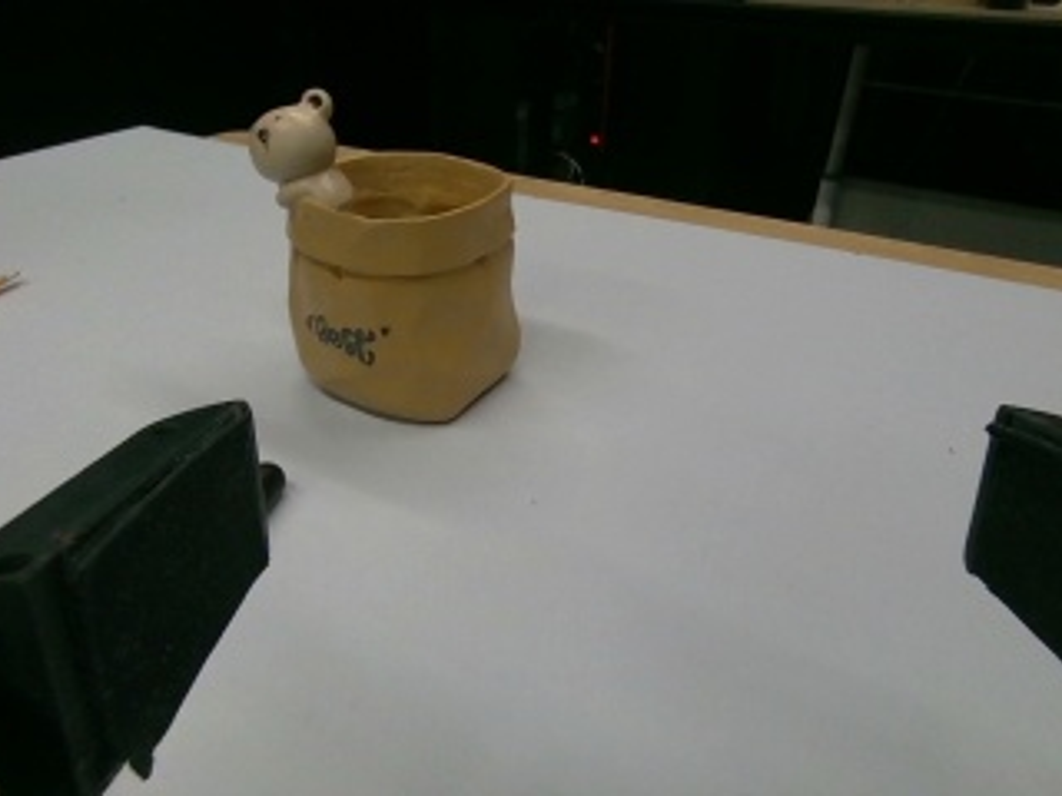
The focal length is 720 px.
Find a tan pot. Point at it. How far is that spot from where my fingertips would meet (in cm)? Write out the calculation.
Where the fingertips would meet: at (605, 439), depth ≈ 11.2 cm
Tan pot: at (403, 290), depth ≈ 22.8 cm
Forward = object depth - fingertip depth = 22.8 - 11.2 = 11.6 cm
Right of the fingertips ≈ -5.5 cm
Down from the fingertips ≈ -4.0 cm
Straight-line distance = sqrt(forward^2 + right^2 + down^2) = sqrt(11.6^2 + (-5.5)^2 + (-4.0)^2) = 13.4 cm
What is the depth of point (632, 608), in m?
0.19
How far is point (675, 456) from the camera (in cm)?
24.4
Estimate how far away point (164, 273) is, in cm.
37.1
